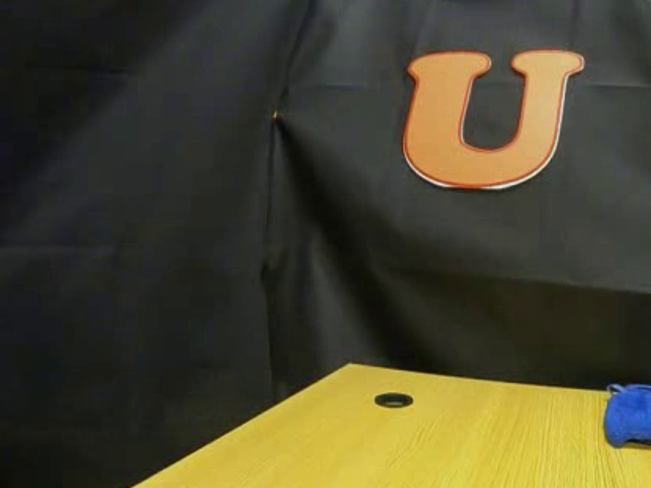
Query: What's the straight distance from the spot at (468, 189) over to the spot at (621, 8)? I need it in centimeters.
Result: approx 45.8 cm
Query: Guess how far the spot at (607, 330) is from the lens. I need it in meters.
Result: It's about 0.626 m away.
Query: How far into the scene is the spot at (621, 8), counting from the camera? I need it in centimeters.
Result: 67.7 cm or so.
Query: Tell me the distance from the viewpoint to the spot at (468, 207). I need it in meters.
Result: 0.773 m.
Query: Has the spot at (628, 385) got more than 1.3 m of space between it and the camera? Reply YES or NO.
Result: NO
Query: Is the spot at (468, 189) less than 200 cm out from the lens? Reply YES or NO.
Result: YES
